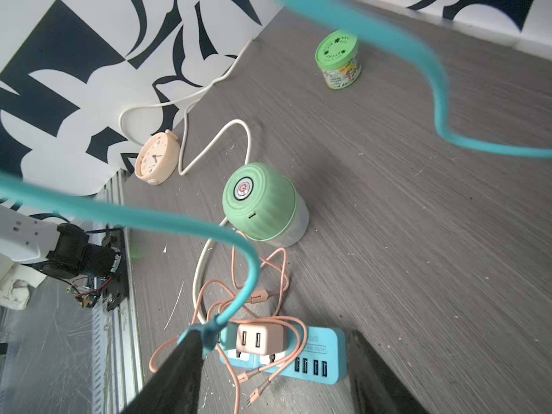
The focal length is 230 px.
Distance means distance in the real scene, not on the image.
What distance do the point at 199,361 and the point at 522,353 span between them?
270 mm

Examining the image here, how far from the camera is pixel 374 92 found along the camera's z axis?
364 mm

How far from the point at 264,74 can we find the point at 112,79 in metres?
0.386

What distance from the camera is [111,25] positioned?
0.535 metres

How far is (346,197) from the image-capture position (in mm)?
326

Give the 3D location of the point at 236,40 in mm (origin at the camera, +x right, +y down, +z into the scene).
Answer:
(-109, -430, 652)

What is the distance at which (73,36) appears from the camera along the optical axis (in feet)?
1.707

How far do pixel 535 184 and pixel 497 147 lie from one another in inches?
1.99

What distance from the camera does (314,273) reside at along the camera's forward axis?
310 millimetres

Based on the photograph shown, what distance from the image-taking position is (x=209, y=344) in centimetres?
10.4

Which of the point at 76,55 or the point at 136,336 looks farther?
the point at 76,55

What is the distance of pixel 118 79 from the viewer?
0.599m

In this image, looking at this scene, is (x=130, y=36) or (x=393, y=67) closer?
(x=393, y=67)

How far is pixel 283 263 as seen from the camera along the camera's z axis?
1.013 ft

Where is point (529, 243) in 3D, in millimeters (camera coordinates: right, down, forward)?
(244, 33, 213)

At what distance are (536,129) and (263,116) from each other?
1.322ft

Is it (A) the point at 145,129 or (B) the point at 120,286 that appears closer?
(B) the point at 120,286

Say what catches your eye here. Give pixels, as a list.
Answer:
- teal cable [144,217]
